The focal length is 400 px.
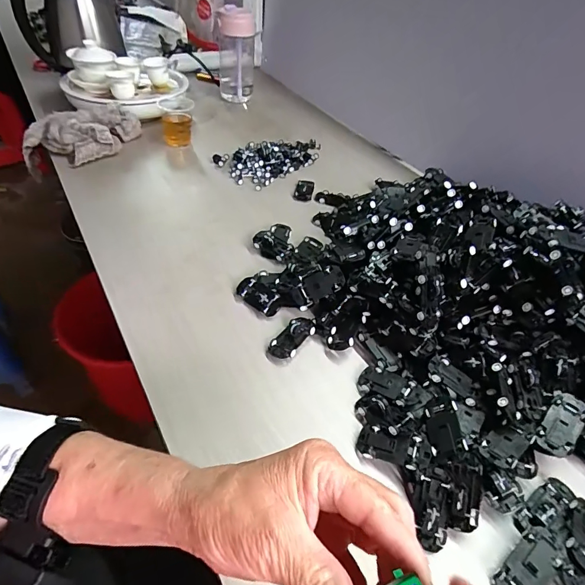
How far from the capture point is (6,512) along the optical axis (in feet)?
0.780

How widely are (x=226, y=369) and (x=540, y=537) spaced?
313mm

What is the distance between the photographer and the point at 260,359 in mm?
445

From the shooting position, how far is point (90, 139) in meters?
0.704

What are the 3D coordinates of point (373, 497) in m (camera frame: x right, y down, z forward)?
(0.039, 0.098, 0.193)

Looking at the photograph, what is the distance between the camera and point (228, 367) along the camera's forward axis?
436 mm

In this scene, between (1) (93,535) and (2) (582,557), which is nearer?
(1) (93,535)

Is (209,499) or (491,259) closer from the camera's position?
(209,499)

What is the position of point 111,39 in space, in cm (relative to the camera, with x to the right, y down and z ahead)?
(-46.4, -64.9, 103.5)

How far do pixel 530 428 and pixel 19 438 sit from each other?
0.415 meters

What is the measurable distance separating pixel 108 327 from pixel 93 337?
4.6 centimetres

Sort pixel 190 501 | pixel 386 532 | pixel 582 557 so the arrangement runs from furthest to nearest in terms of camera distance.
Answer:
pixel 582 557 → pixel 190 501 → pixel 386 532

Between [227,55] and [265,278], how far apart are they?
81.9cm

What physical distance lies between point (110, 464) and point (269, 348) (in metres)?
0.231

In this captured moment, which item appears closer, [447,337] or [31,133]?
[447,337]

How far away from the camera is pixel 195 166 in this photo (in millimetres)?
746

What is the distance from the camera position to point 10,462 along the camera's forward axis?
0.808 ft

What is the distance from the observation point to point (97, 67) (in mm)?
781

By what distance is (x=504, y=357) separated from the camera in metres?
0.418

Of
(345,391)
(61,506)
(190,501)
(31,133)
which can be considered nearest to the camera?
(190,501)

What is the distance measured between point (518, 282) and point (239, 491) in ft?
1.164

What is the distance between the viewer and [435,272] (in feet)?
1.382

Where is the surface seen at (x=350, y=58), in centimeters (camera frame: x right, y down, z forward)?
(20.5, -83.0, 143.4)
